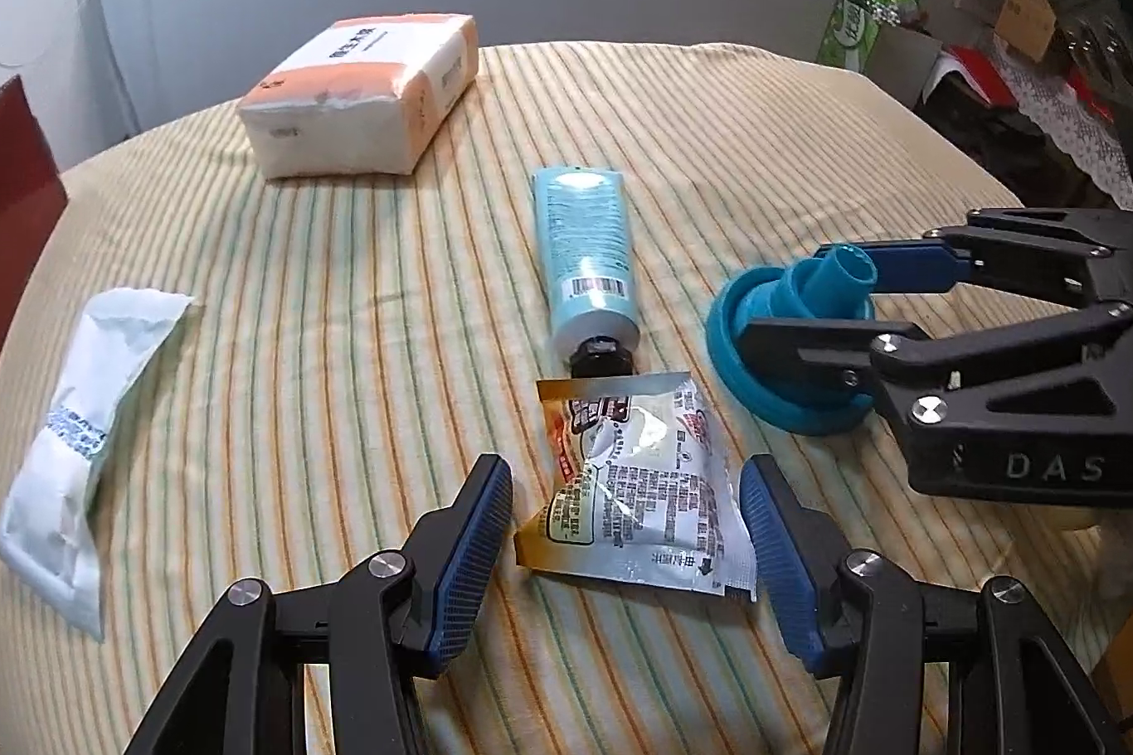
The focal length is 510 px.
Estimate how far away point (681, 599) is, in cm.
11.4
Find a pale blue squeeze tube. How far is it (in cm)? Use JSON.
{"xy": [591, 255], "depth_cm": 15.7}
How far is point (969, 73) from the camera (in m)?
0.699
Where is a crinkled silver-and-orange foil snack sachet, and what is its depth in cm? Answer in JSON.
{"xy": [637, 496], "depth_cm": 10.9}
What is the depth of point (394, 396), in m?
0.137
